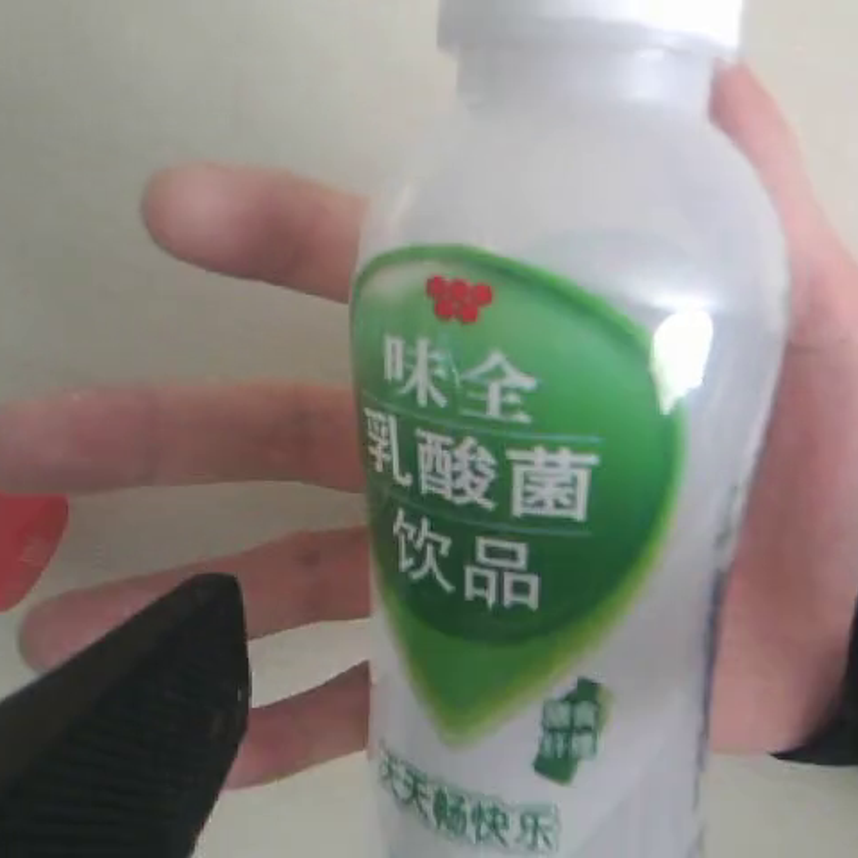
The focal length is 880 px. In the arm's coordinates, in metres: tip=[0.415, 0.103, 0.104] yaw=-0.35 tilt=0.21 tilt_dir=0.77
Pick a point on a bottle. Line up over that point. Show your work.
Bottle: at (571, 302)
Going straight down, the gripper lands at: (542, 629)
Error right in the image ~ 0.001 m
Error up in the image ~ 0.045 m
Image right, in the arm's axes = (cos(yaw), sin(yaw)) = (cos(-0.35), sin(-0.35)) = (0.939, -0.343)
Image up, in the arm's axes = (-sin(yaw), cos(yaw)) = (0.343, 0.939)
Move = error right * image right + error up * image up = 0.001 * (0.939, -0.343) + 0.045 * (0.343, 0.939) = (0.016, 0.042) m
Goal = tip + move = (0.415, 0.103) + (0.016, 0.042) = (0.431, 0.145) m
Distance to move = sqrt(0.016**2 + 0.042**2) = 0.045 m
Lined up to begin with (within 0.02 m)? 0.045 >= 0.02, so no
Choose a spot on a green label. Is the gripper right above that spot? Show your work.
Green label: at (522, 442)
Going straight down, the gripper lands at: (542, 629)
Error right in the image ~ -0.004 m
Error up in the image ~ 0.029 m
Image right, in the arm's axes = (cos(yaw), sin(yaw)) = (cos(-0.35), sin(-0.35)) = (0.939, -0.343)
Image up, in the arm's axes = (-sin(yaw), cos(yaw)) = (0.343, 0.939)
Move = error right * image right + error up * image up = -0.004 * (0.939, -0.343) + 0.029 * (0.343, 0.939) = (0.006, 0.029) m
Goal = tip + move = (0.415, 0.103) + (0.006, 0.029) = (0.421, 0.132) m
Distance to move = sqrt(0.006**2 + 0.029**2) = 0.030 m
Lined up (within 0.02 m)? 0.030 >= 0.02, so no
